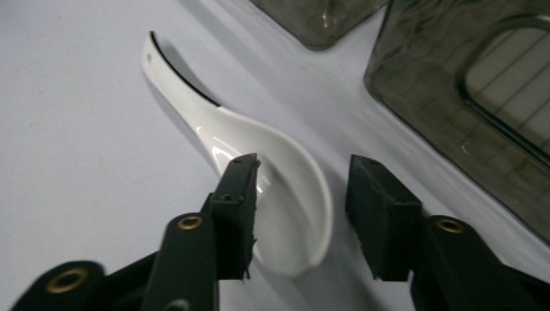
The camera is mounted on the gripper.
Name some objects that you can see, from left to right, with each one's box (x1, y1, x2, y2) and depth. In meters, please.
1. white ceramic spoon: [141, 32, 333, 277]; 0.111 m
2. transparent gray plastic container: [250, 0, 388, 49]; 0.126 m
3. transparent gray plastic container: [365, 0, 550, 244]; 0.080 m

